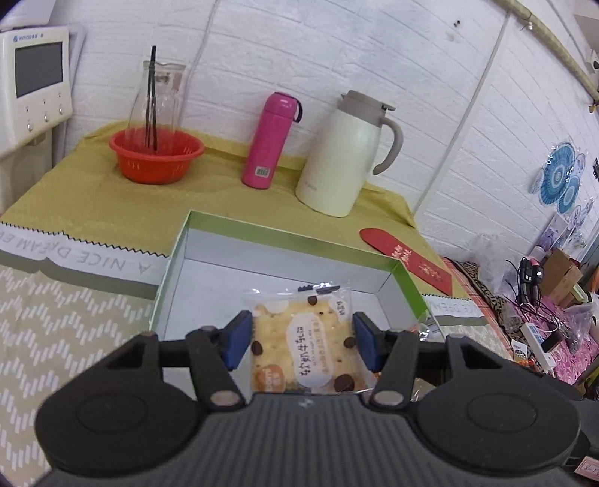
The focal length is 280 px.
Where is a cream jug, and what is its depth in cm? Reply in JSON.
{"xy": [348, 156], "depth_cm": 52.3}
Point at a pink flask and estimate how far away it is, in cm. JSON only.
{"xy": [271, 141], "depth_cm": 51.4}
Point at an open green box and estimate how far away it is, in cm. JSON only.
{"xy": [410, 290], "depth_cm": 33.8}
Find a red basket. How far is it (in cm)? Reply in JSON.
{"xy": [157, 159], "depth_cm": 37.6}
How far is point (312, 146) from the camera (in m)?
0.614
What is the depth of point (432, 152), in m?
0.680
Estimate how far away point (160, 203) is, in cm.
38.6
